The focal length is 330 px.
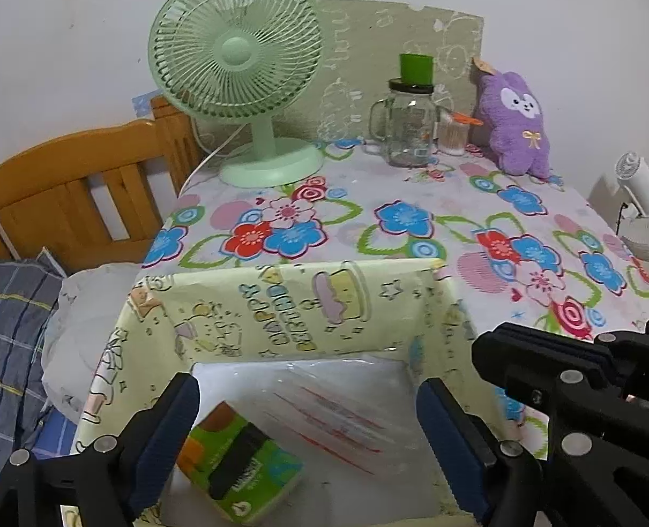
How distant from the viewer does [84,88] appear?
1.534 feet

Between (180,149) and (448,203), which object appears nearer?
(448,203)

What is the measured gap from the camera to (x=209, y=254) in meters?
0.361

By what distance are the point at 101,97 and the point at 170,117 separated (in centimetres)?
18.4

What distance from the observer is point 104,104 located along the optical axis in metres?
0.500

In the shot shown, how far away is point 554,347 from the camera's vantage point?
0.277 feet

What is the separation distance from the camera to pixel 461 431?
3.02 inches

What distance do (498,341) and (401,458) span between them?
13.0 cm

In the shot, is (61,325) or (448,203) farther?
(61,325)

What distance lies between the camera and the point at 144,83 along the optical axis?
49.5 centimetres

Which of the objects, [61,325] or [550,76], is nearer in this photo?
[61,325]

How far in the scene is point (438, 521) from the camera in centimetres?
8.9

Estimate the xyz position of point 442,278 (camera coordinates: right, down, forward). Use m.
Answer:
(0.068, 0.008, 0.182)

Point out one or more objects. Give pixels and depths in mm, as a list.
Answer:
- small cup (452, 134): 542 mm
- pale yellow fabric box (281, 307): 201 mm
- green tissue pack (243, 461): 162 mm
- green cap (417, 70): 417 mm
- green desk fan (243, 71): 326 mm
- purple plush toy (520, 125): 478 mm

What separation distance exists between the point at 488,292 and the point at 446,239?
89 mm

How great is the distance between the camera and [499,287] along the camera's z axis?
306 mm

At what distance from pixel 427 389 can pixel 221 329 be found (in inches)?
5.89

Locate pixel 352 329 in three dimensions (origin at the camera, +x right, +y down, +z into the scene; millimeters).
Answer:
(19, 44, 215)
